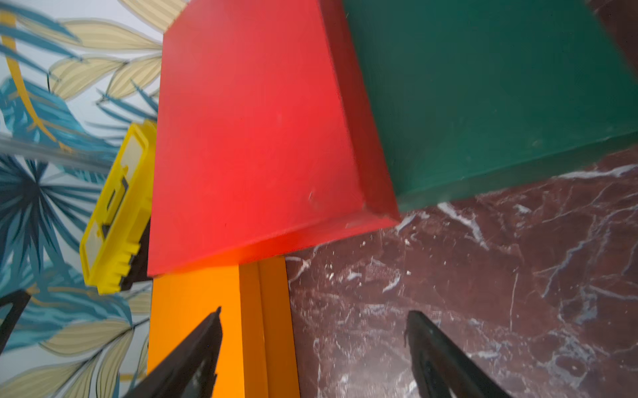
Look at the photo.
How far is the bottom orange box at column 249, row 288 from my fingertips, in mm? Answer: 273mm
How far ahead, along the approach direction, is the red box at column 273, row 181 from the gripper fingers, in mm? Answer: 90mm
From the gripper's perspective, how far above or below its aim is the red box at column 273, row 181, in mm? Answer: up 22mm
how far left-right is the red box at column 273, row 181 relative to the hand
(Unit: mm) Answer: left 31mm
